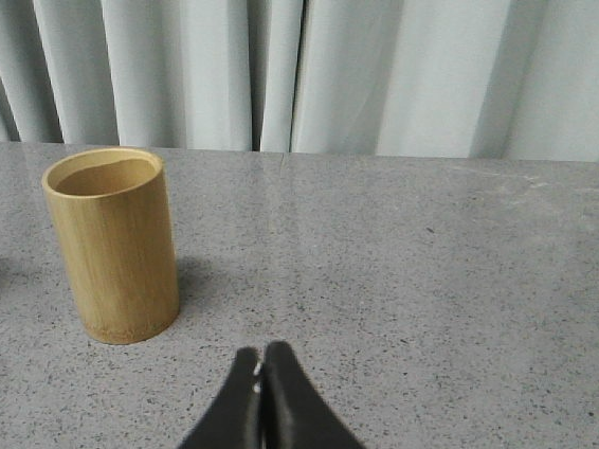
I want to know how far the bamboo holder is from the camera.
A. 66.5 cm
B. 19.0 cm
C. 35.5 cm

C

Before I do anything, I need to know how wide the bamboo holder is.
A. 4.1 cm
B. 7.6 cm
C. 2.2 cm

B

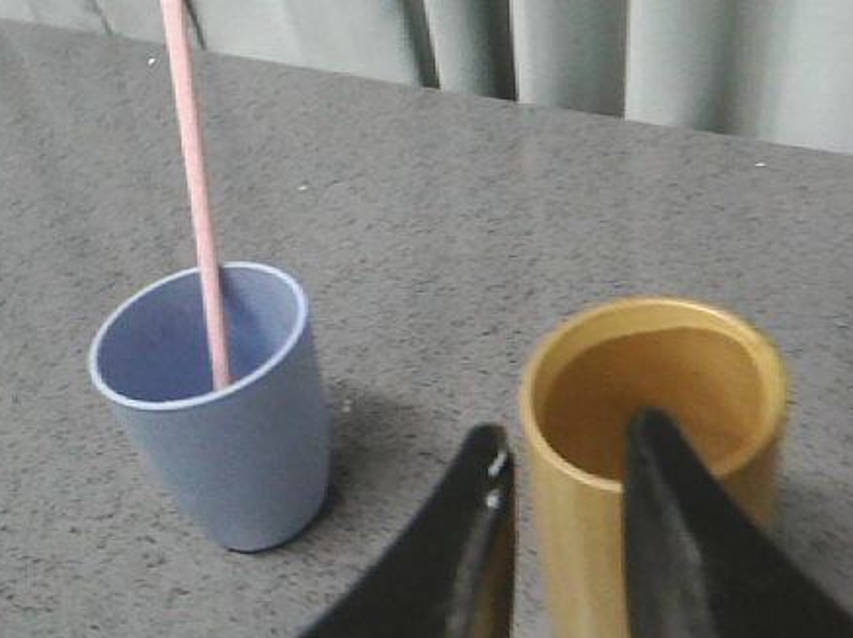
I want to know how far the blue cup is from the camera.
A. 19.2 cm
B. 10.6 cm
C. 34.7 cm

C

